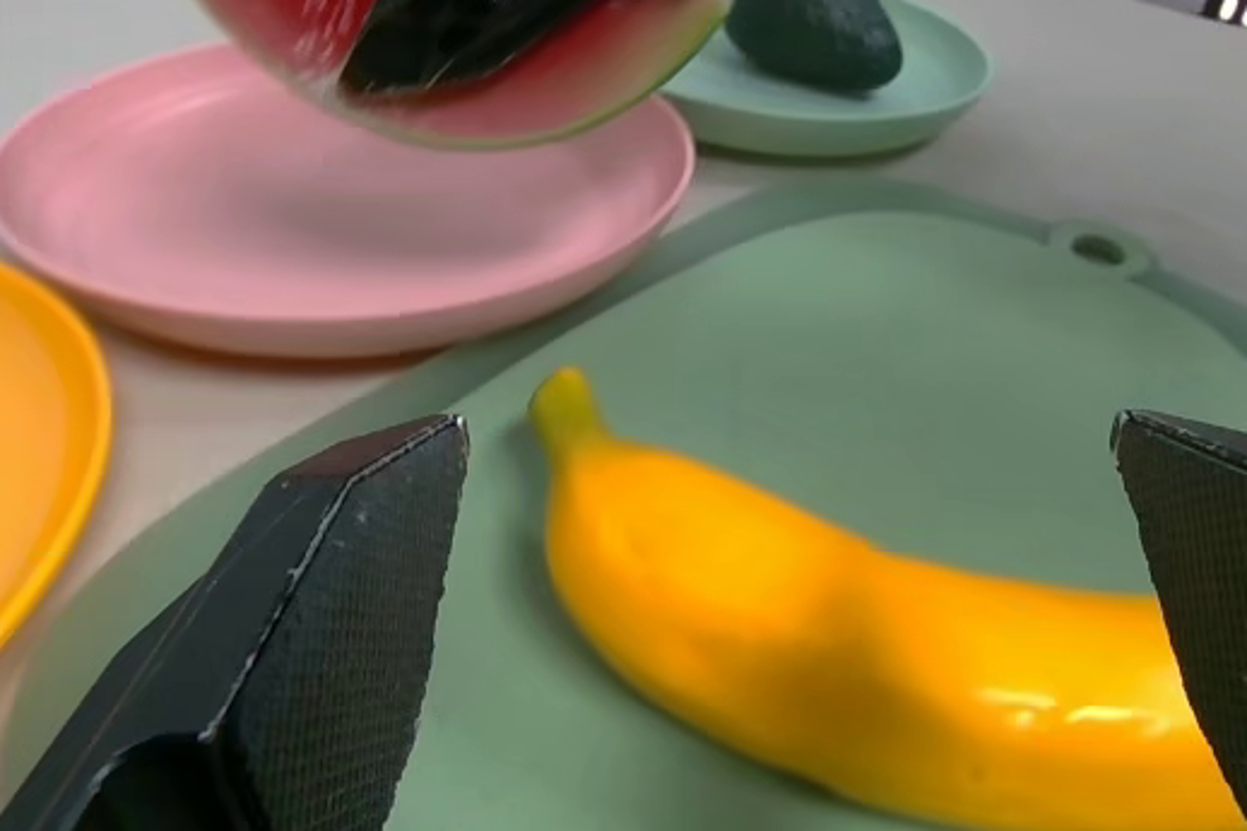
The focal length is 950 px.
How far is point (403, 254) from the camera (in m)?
0.275
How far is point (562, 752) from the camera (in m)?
0.157
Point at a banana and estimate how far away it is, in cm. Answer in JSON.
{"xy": [935, 694], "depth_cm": 14.2}
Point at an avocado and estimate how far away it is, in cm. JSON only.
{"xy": [807, 20], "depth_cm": 39.4}
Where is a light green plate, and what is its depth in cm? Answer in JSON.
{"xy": [891, 352], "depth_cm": 26.3}
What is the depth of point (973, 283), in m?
0.298
